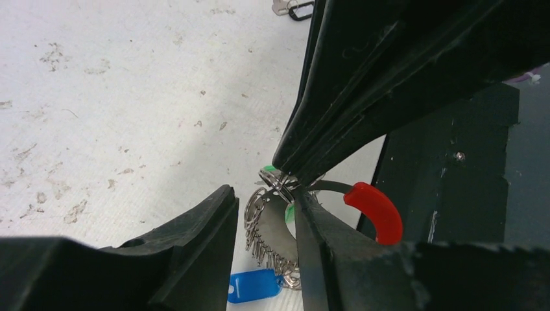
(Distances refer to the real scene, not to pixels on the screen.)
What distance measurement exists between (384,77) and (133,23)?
0.339 metres

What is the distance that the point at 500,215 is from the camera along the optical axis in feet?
0.912

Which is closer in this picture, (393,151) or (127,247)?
(127,247)

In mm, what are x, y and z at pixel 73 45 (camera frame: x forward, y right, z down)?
(297, -214, -121)

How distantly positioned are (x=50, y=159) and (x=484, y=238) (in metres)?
0.410

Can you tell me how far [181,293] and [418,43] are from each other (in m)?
0.079

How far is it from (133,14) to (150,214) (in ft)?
0.778

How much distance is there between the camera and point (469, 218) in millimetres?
273

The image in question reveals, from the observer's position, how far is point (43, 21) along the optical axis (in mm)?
304

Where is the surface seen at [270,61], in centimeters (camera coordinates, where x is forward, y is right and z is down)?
(31.9, -0.4, -11.1)

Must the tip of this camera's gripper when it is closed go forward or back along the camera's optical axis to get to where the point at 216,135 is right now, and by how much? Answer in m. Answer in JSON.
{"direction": "forward", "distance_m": 0.126}

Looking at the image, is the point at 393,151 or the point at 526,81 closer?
the point at 393,151

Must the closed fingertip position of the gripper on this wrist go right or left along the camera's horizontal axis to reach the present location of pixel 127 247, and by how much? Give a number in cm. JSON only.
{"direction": "left", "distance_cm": 3.1}

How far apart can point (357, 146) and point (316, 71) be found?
0.029 m

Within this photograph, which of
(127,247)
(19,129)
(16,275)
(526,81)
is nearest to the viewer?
(16,275)

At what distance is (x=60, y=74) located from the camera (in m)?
0.281

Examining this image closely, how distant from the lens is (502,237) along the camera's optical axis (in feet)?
0.883

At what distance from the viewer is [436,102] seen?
0.226ft

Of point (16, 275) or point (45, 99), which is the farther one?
point (45, 99)

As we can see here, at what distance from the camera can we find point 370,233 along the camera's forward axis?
25.8 centimetres

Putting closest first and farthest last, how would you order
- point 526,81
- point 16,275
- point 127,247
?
1. point 16,275
2. point 127,247
3. point 526,81

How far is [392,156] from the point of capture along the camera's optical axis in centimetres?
29.0

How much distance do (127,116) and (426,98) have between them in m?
0.273

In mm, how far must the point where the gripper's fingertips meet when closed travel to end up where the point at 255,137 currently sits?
137

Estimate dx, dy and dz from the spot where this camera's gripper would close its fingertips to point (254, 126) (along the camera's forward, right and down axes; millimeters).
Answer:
(136, -14, -50)

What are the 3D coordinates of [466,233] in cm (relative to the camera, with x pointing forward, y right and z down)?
(26.6, 18.5, 7.2)

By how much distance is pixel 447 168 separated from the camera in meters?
0.292
